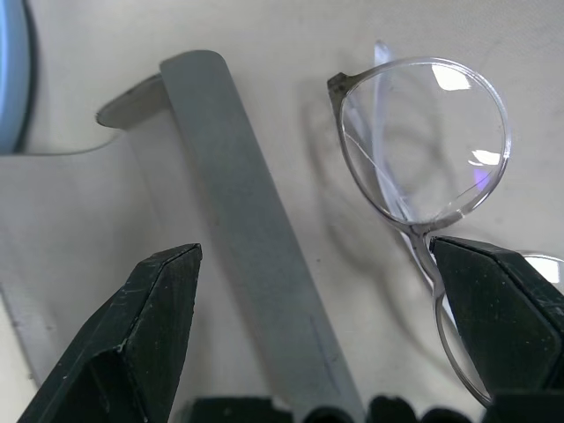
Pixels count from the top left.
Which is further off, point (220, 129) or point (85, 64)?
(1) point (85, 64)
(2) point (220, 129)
1
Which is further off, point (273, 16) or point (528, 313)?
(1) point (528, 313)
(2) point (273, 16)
2
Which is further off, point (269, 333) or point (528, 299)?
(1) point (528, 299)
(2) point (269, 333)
2
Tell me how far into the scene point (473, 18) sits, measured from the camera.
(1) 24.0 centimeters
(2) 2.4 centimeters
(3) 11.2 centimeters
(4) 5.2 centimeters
3
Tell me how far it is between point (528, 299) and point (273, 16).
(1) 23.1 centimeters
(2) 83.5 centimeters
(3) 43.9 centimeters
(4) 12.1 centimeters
4
